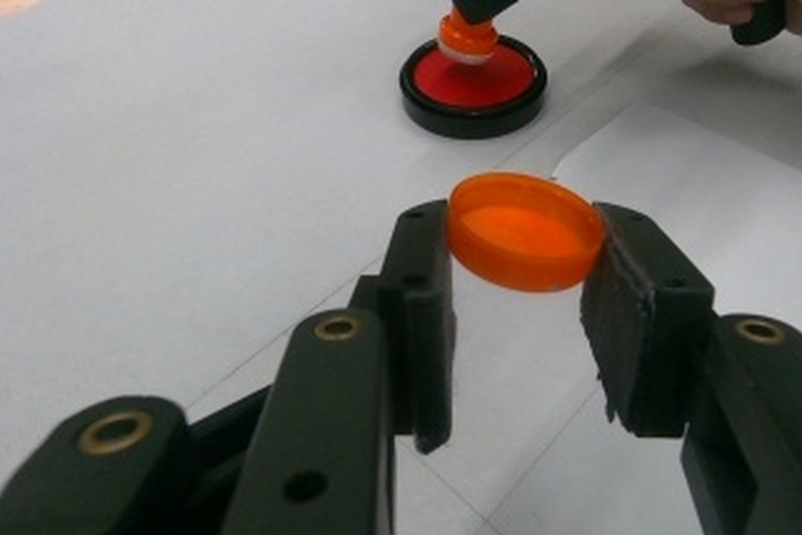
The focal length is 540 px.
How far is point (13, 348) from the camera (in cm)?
18.2
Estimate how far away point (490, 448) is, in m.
0.162
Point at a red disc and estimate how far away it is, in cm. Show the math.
Position in the image: (473, 86)
Edges: (415, 79), (533, 74)
Span in the image = sqrt((533 - 415)**2 + (79 - 74)**2) = 118 px
Real span ~ 5.5 cm
Distance = focal length * real span / span in the image = 540 * 5.5 / 118 = 25.2 cm
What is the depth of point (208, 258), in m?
0.205
